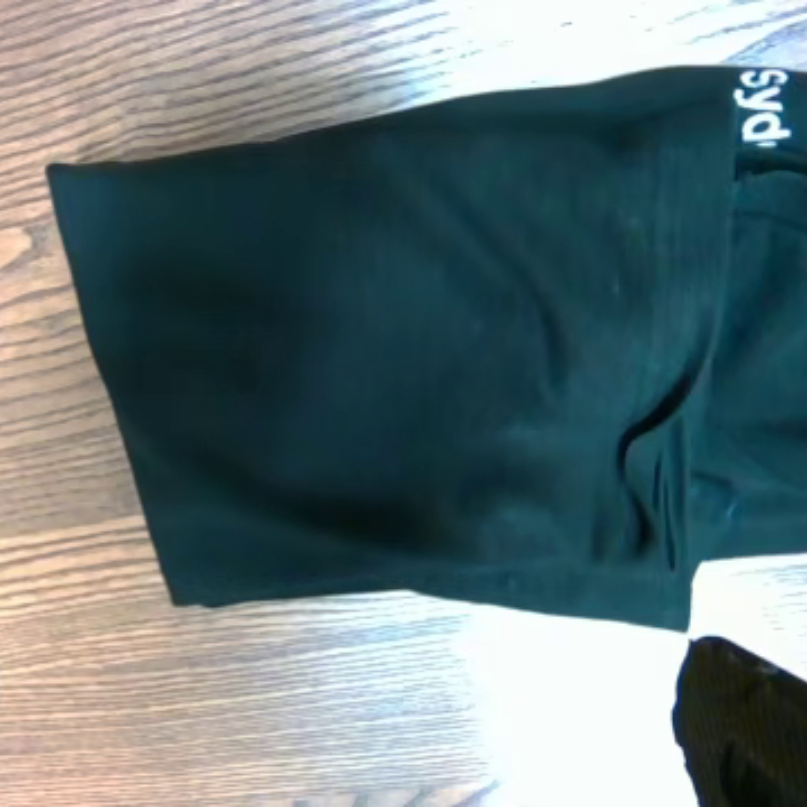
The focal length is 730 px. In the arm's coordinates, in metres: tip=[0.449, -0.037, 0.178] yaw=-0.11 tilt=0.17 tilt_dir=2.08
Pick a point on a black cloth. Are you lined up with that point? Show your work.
Black cloth: at (474, 317)
Spot straight below the gripper: (381, 347)
Error right in the image ≈ 0.032 m
Error up in the image ≈ 0.013 m
Image right, in the arm's axes = (cos(yaw), sin(yaw)) = (cos(-0.11), sin(-0.11)) = (0.994, -0.110)
Image up, in the arm's axes = (-sin(yaw), cos(yaw)) = (0.110, 0.994)
Move = error right × image right + error up × image up = 0.032 × (0.994, -0.110) + 0.013 × (0.110, 0.994) = (0.033, 0.009) m
Goal = tip + move = (0.449, -0.037) + (0.033, 0.009) = (0.482, -0.028) m
Distance to move = √(0.033² + 0.009²) = 0.034 m
Lined up (within 0.02 m)? 0.034 ≥ 0.02, so no
